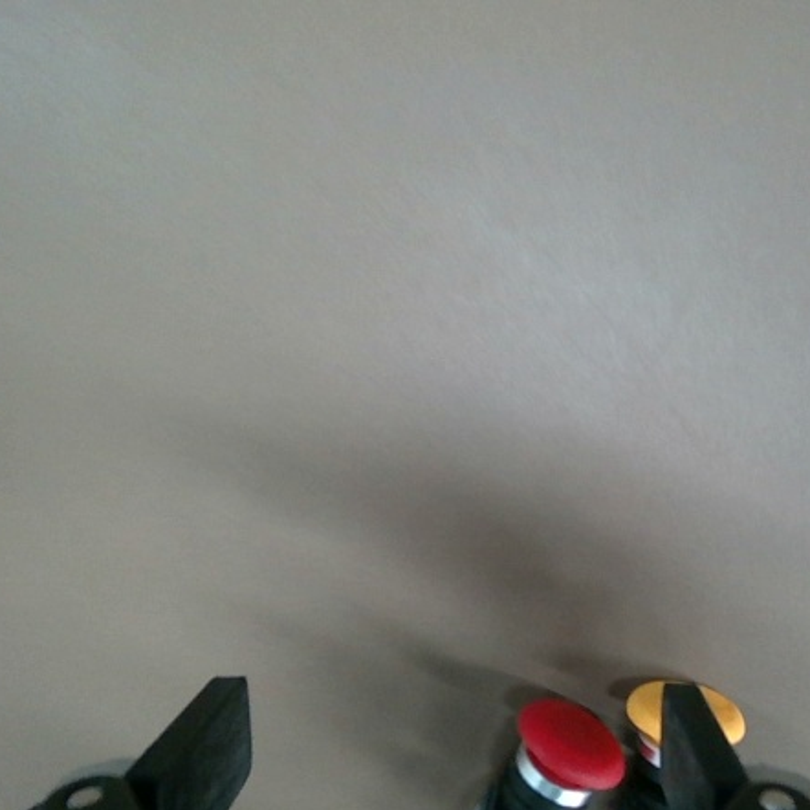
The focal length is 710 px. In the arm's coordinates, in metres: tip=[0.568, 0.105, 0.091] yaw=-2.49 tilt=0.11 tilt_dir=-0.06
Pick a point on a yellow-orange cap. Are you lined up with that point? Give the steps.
Yellow-orange cap: pixel (644, 704)
Where the gripper would land: (497, 593)
Gap right in the picture ≈ 0.051 m
Gap up in the picture ≈ -0.034 m
Picture right, in the arm's axes = (cos(yaw), sin(yaw)) = (cos(-2.49), sin(-2.49)) = (-0.795, -0.606)
Picture up, in the arm's axes = (-sin(yaw), cos(yaw)) = (0.606, -0.795)
Move = gap right × picture right + gap up × picture up = 0.051 × (-0.795, -0.606) + (-0.034) × (0.606, -0.795) = (-0.061, -0.004) m
Goal = tip + move = (0.568, 0.105) + (-0.061, -0.004) = (0.507, 0.101) m
Distance to move = √((-0.061)² + (-0.004)²) = 0.061 m
Lined up (within 0.02 m)? 0.061 ≥ 0.02, so no
